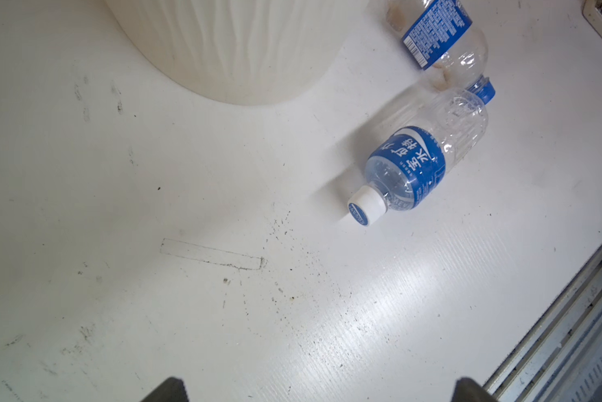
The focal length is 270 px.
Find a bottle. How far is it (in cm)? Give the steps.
Location: (407, 166)
Edge pixels: (354, 218), (478, 97)
Apparent span = sqrt((478 - 354)^2 + (218 - 97)^2) = 173 px
True span ≈ 16.2 cm
Distance = focal length * true span / apparent span = 270 * 16.2 / 173 = 25.3 cm
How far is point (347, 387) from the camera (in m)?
0.27
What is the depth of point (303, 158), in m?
0.27
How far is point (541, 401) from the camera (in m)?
0.33
